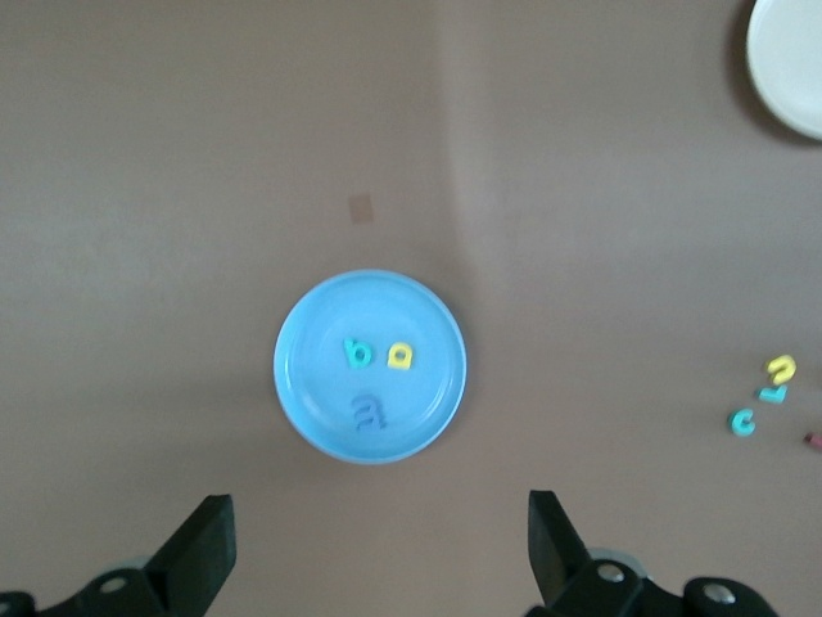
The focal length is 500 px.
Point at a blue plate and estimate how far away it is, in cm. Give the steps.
Pixel: (369, 352)
Endpoints: (369, 270), (369, 463)
Size in pixels = 463 − 270 = 193 px
True size ≈ 20.0 cm
Depth = focal length × true size ÷ size in pixels = 500 × 20.0 ÷ 193 = 51.8 cm
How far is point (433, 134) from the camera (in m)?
0.52
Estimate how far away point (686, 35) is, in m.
0.51
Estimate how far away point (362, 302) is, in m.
0.52
